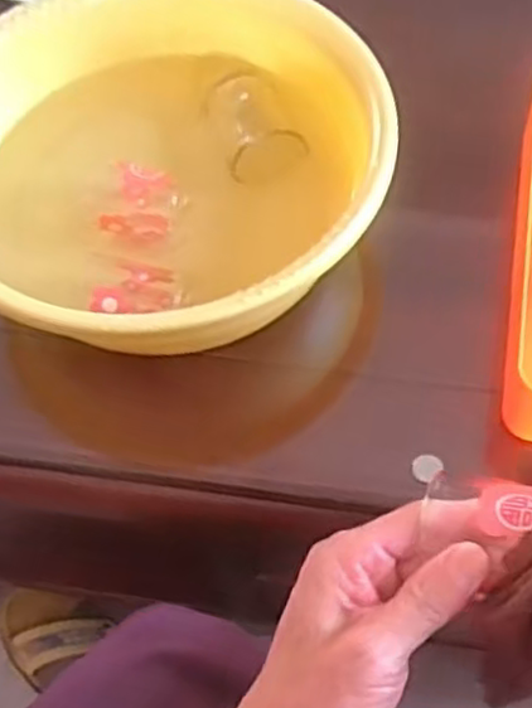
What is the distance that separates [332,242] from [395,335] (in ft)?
0.647

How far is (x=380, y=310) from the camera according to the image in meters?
0.656

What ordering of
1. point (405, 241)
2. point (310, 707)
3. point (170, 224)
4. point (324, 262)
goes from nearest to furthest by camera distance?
point (310, 707)
point (324, 262)
point (170, 224)
point (405, 241)

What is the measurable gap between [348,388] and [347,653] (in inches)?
13.62

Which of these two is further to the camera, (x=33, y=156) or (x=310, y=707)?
(x=33, y=156)

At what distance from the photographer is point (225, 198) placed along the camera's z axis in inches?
22.86

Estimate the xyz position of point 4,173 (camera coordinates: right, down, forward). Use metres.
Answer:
(-0.175, -0.121, 0.592)

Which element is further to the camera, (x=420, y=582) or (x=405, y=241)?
(x=405, y=241)

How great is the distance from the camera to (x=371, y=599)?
337mm

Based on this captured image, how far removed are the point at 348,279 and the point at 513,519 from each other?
34.4cm

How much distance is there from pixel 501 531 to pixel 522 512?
12 mm

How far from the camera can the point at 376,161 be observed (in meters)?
0.507

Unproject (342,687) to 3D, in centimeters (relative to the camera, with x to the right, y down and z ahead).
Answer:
(2.9, 12.8, 31.5)

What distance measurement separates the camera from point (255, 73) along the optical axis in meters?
0.617

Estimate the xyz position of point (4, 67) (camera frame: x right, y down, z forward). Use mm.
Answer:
(-168, -185, 575)

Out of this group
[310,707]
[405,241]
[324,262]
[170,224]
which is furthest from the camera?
[405,241]

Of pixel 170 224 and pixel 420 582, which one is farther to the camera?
pixel 170 224

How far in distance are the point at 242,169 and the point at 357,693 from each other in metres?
0.370

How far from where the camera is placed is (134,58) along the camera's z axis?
615mm

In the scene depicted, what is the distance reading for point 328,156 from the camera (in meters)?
0.585

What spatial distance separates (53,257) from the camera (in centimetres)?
60.7

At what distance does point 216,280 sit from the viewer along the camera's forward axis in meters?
0.586

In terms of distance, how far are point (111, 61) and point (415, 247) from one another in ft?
0.841
